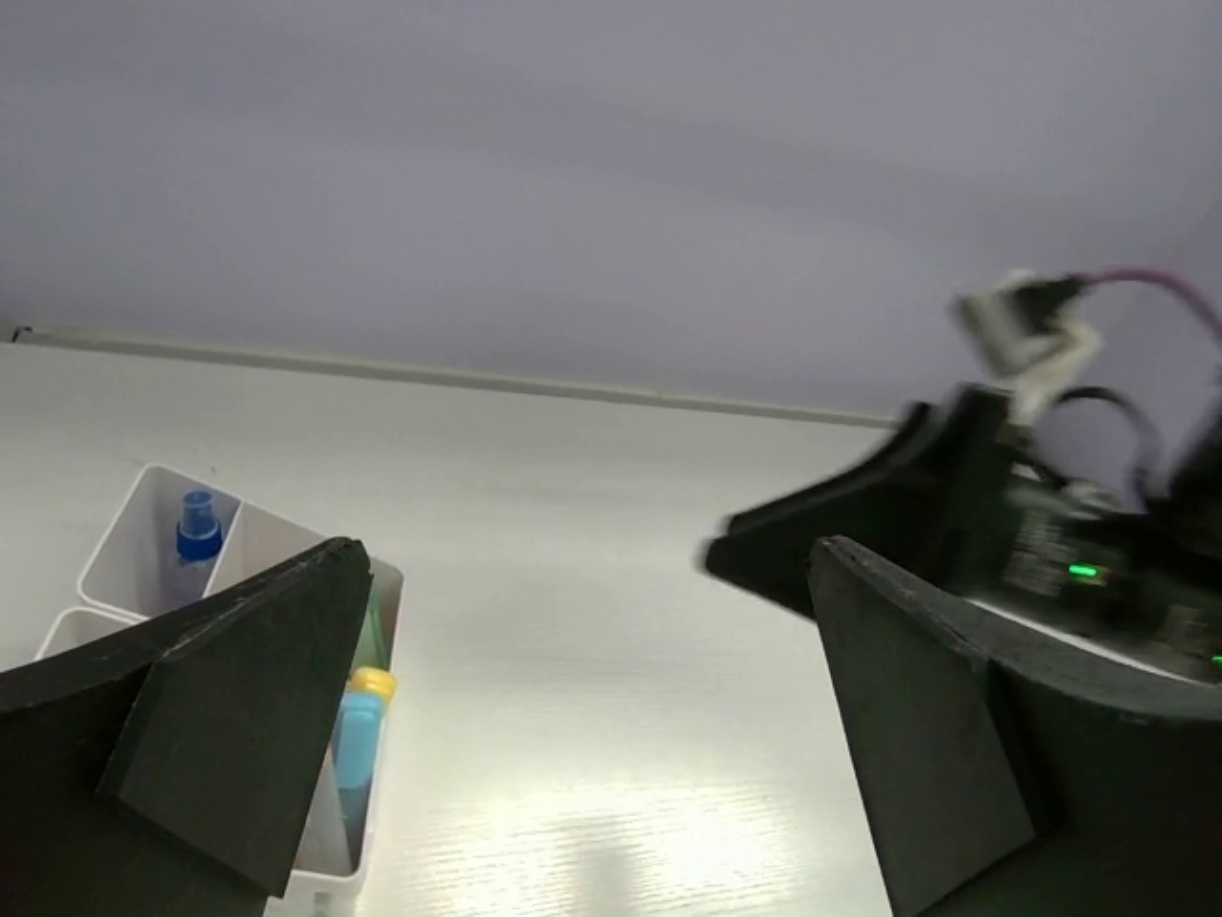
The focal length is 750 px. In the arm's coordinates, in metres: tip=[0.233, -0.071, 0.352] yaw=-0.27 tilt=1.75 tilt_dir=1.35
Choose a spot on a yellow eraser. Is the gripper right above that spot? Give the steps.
Yellow eraser: pixel (371, 679)
Where the gripper would land: below the image
Gap right in the image ≈ -0.058 m
Gap up in the image ≈ 0.124 m
Image right, in the arm's axes = (cos(yaw), sin(yaw)) = (cos(-0.27), sin(-0.27)) = (0.964, -0.267)
Image up, in the arm's axes = (-sin(yaw), cos(yaw)) = (0.267, 0.964)
Move = gap right * image right + gap up * image up = -0.058 * (0.964, -0.267) + 0.124 * (0.267, 0.964) = (-0.023, 0.135) m
New position = tip + move = (0.233, -0.071) + (-0.023, 0.135) = (0.210, 0.064) m
Distance to move = sqrt((-0.023)^2 + 0.135^2) = 0.137 m
Lined up (within 0.02 m)? 0.137 >= 0.02, so no
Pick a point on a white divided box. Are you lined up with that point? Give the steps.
White divided box: pixel (134, 554)
Where the gripper would land: below the image
Gap right in the image ≈ -0.188 m
Gap up in the image ≈ 0.159 m
Image right, in the arm's axes = (cos(yaw), sin(yaw)) = (cos(-0.27), sin(-0.27)) = (0.964, -0.267)
Image up, in the arm's axes = (-sin(yaw), cos(yaw)) = (0.267, 0.964)
Move = gap right * image right + gap up * image up = -0.188 * (0.964, -0.267) + 0.159 * (0.267, 0.964) = (-0.139, 0.203) m
New position = tip + move = (0.233, -0.071) + (-0.139, 0.203) = (0.094, 0.132) m
Distance to move = sqrt((-0.139)^2 + 0.203^2) = 0.246 m
Lined up (within 0.02 m)? 0.246 >= 0.02, so no
